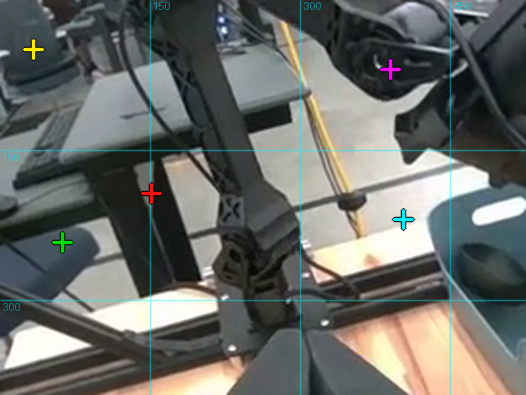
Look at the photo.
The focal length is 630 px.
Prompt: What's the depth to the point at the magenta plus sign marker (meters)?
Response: About 0.43m

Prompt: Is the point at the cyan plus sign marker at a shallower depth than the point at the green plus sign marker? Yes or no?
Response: No

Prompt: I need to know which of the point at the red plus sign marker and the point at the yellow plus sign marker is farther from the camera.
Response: The point at the yellow plus sign marker

